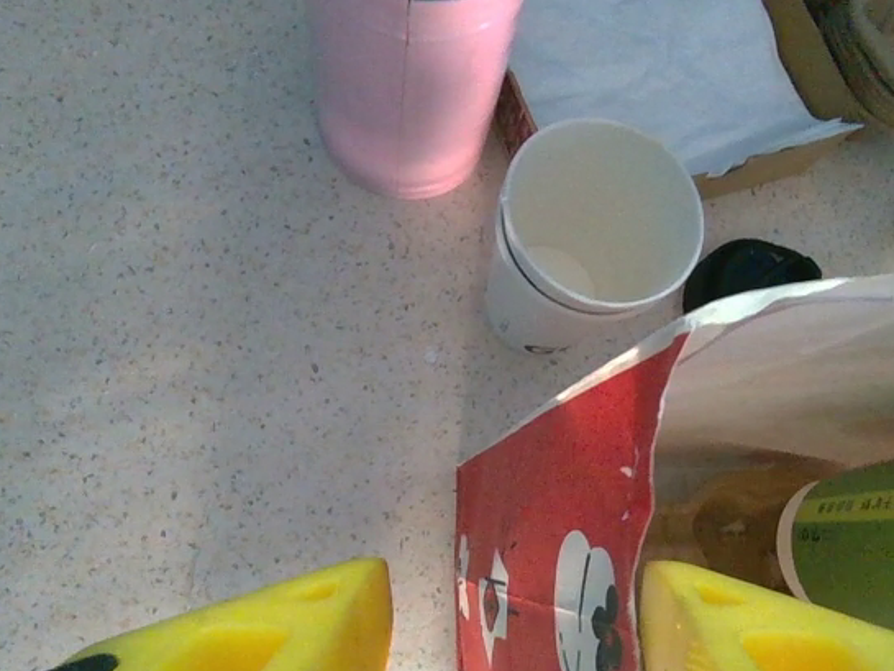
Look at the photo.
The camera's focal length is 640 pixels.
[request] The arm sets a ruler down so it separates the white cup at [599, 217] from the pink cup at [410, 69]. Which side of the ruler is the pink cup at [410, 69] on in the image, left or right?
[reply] left
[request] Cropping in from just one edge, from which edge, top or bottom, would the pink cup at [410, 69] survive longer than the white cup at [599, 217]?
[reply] bottom
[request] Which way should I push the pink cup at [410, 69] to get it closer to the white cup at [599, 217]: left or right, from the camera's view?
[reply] right
